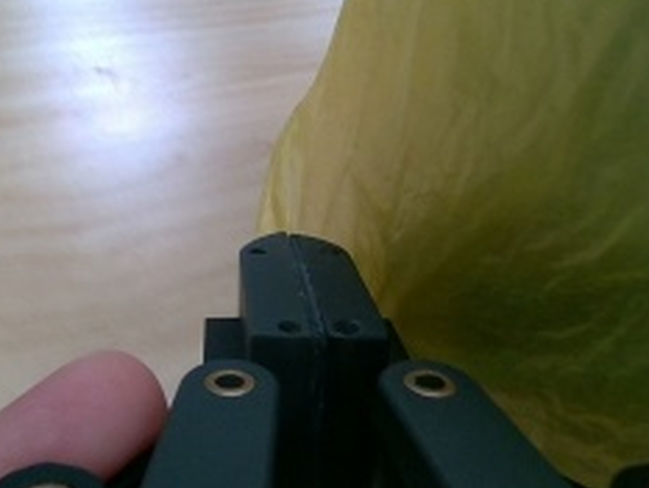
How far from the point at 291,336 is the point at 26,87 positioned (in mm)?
255

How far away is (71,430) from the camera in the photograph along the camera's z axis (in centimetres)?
6.4

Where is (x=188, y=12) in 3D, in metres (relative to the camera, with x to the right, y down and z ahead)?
(-0.081, -0.137, 0.351)

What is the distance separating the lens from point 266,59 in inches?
13.07

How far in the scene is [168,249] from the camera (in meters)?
0.23

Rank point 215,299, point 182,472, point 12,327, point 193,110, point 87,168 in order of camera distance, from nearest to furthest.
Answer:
1. point 182,472
2. point 12,327
3. point 215,299
4. point 87,168
5. point 193,110

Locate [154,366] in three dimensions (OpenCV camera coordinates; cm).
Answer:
(-5.6, 4.0, 19.3)

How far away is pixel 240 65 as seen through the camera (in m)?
0.32

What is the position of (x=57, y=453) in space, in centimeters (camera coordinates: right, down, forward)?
(-2.9, 2.3, 6.2)

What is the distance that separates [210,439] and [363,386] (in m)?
0.03

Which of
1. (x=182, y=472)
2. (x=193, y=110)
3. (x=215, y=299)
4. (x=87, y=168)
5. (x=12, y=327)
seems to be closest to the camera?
(x=182, y=472)

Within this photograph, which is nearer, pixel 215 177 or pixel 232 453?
pixel 232 453

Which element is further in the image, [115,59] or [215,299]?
[115,59]

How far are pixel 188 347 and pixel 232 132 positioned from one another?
0.12 m

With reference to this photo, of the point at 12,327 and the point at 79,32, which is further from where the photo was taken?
the point at 79,32

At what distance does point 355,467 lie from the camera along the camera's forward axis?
8.4cm

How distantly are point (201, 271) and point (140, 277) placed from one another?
0.075 feet

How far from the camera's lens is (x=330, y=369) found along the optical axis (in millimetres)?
81

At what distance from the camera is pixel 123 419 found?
2.68 inches

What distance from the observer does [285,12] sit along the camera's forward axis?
37.3 cm

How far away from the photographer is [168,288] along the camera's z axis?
0.21 meters

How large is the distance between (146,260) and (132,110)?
9.5cm

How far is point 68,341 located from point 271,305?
0.431ft
